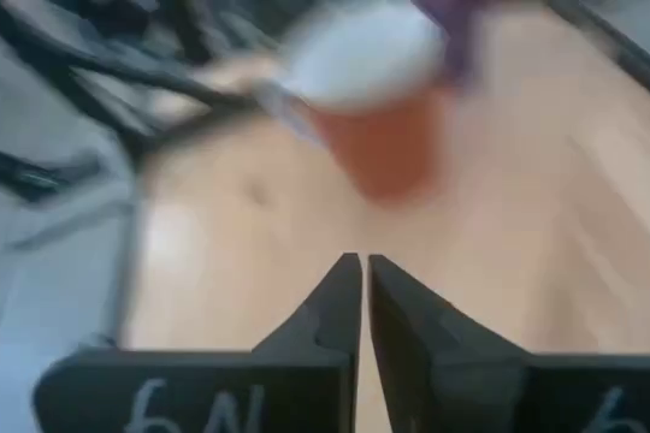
If we only count the gripper's forward direction, how far is the mug @ (x=354, y=94) from the fingertips, in centimeters? Tell me briefly.
Depth-wise, along the approach, the mug @ (x=354, y=94) lies in front of the fingers by 15.2cm.
For the tool to point directly at the mug @ (x=354, y=94), does it move up or down in the camera picture? Tell me briefly.
In this camera frame, the fingers aim at the mug @ (x=354, y=94) once they move up.
